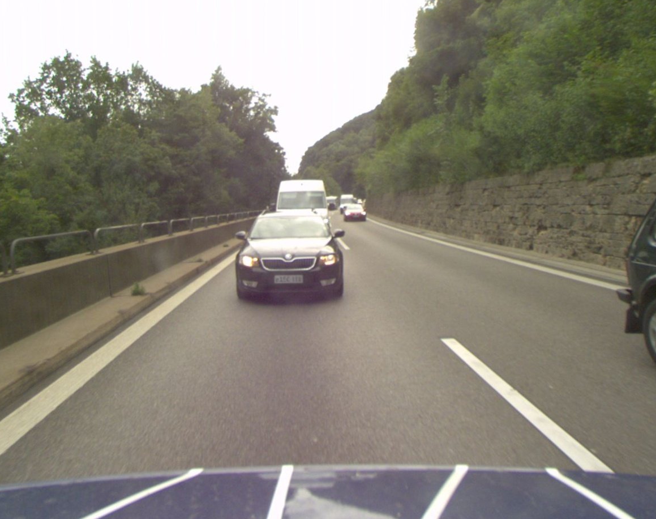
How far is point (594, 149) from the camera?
1258cm

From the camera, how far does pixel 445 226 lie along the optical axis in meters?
23.1

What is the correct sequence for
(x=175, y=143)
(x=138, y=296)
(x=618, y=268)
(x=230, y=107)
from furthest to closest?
(x=230, y=107) > (x=175, y=143) > (x=138, y=296) > (x=618, y=268)

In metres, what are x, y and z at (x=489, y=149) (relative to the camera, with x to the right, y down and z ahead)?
(5.61, -3.91, 18.29)

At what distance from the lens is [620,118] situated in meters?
11.4

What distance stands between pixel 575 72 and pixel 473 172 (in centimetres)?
763

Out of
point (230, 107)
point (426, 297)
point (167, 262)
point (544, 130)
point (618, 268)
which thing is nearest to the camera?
point (618, 268)

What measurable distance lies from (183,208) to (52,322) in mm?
29519

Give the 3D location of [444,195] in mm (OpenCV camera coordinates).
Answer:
(5392, -3098, 24642)

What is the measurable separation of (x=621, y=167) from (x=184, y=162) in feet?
90.9

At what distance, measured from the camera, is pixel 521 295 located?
29.6 ft

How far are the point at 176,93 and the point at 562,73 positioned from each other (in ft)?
94.8

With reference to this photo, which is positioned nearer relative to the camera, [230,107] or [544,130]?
[544,130]

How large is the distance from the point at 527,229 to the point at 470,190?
19.8 feet

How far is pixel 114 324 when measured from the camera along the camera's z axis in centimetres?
678

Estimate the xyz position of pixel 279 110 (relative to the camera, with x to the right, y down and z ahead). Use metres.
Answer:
(-6.63, -19.81, 66.47)

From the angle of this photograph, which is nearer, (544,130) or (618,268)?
(618,268)

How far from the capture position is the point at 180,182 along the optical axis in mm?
37899

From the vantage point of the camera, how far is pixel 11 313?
213 inches

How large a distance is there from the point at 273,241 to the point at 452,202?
14539mm

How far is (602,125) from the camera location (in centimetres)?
1186

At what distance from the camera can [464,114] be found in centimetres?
3321

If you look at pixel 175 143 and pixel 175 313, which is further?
pixel 175 143
